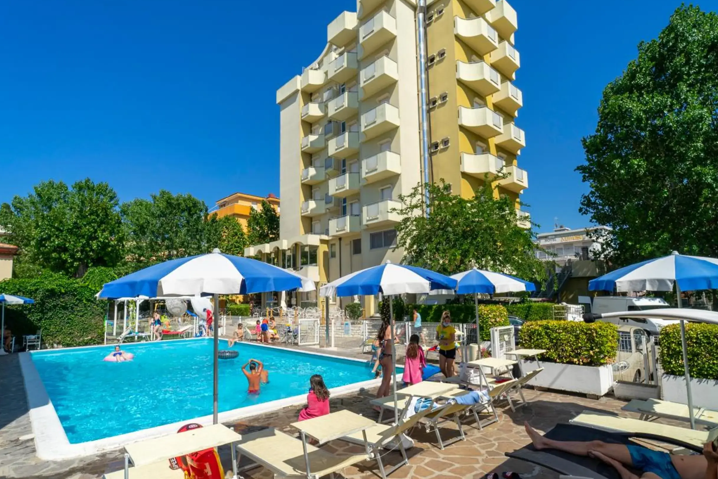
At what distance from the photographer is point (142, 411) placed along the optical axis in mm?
10825

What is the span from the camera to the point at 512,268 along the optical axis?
2001cm

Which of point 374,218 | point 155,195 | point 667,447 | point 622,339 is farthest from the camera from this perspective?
point 155,195

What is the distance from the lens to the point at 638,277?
5.60m

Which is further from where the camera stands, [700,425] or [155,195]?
[155,195]

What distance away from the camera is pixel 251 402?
1116 cm

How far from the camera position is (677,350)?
7211mm

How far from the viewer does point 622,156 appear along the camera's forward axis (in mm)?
20232

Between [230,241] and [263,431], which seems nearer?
[263,431]

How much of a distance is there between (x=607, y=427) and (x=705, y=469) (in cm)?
117

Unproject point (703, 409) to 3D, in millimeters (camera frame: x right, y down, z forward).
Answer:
(5021, 2477, 5589)

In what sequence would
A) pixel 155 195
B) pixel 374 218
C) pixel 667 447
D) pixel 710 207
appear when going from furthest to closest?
pixel 155 195 > pixel 374 218 > pixel 710 207 > pixel 667 447

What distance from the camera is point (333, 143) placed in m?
33.8

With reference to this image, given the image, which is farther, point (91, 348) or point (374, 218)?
point (374, 218)

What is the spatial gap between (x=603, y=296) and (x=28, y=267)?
168 ft

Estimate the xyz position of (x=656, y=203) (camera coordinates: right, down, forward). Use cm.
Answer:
(1452, -173, 1913)

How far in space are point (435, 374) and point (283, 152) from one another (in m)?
34.5

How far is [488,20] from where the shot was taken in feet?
107

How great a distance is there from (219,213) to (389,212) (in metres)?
51.7

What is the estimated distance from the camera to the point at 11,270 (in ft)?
101

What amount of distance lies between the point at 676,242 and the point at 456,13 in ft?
70.7

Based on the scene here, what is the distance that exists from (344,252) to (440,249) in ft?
47.5

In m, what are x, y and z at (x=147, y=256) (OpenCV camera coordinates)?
(-20.03, 1.65, 38.13)
